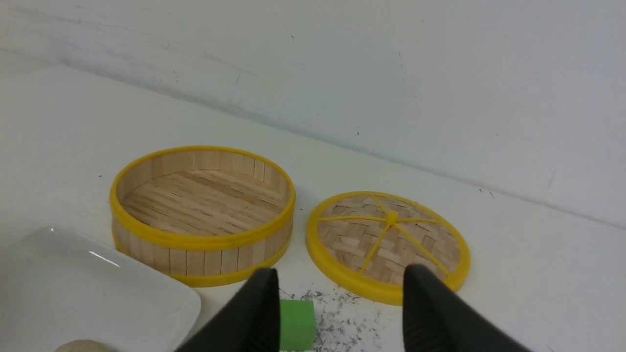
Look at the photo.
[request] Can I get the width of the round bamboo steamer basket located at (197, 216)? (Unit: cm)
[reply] 20.1 centimetres.
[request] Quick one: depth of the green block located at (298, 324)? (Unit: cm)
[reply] 43.1 centimetres.
